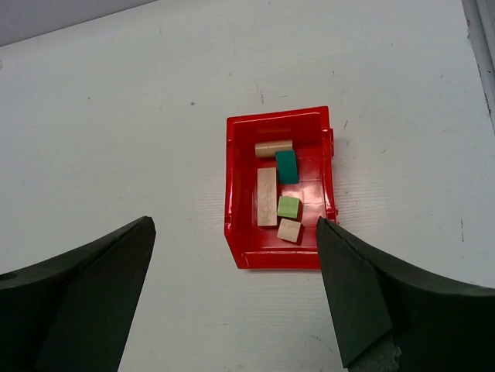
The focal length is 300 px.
- Is the small tan cube located at [290, 230] in the direction the gripper goes when it moves left in the camera image?
= no
- Do you disagree or agree: the gripper isn't to the right of the lime-green cube located at [288, 208] in the wrist camera image.
= agree
- If a gradient fades the image to black at its top edge, which of the small tan cube located at [290, 230] or the teal block located at [287, 167] would be dimmed more?
= the teal block
